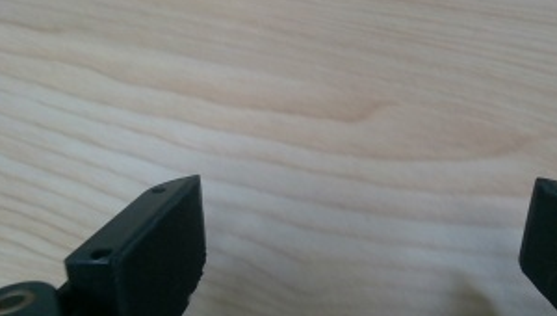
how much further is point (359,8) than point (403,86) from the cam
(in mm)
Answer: 28
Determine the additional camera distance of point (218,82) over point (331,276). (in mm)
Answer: 46
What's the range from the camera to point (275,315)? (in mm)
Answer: 105
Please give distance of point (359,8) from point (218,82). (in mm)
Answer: 72
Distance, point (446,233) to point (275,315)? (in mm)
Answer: 55
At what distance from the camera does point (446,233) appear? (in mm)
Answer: 114
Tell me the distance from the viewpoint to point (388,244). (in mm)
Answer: 114
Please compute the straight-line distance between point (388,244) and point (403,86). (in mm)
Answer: 65
